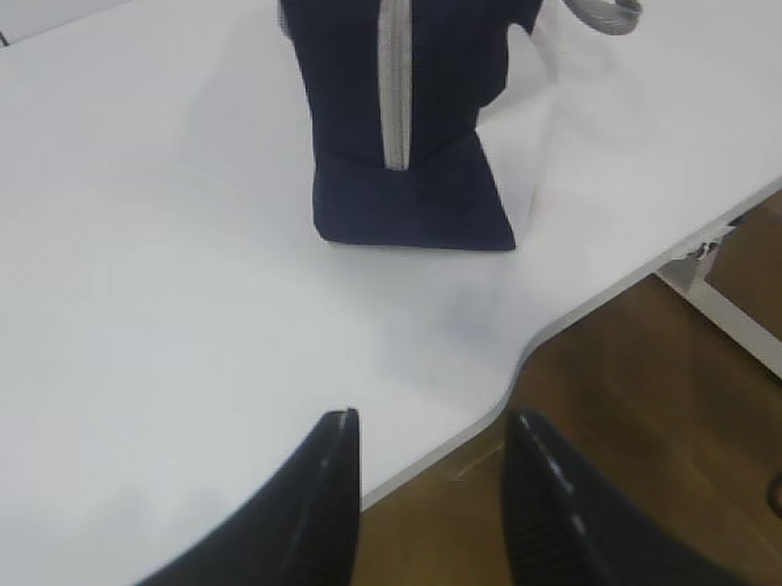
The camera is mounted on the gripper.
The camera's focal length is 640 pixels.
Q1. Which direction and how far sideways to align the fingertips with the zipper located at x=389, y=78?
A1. Approximately 1.9 centimetres left.

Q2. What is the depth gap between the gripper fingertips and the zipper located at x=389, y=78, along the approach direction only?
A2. Something like 23.7 centimetres.

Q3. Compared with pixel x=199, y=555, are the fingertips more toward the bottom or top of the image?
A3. The fingertips are nearer the top of the image than pixel x=199, y=555.

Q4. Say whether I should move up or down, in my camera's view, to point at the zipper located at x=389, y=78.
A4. I'd say up.

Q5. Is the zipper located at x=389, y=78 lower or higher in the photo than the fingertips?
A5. In the photo, the zipper located at x=389, y=78 appears higher than the fingertips.

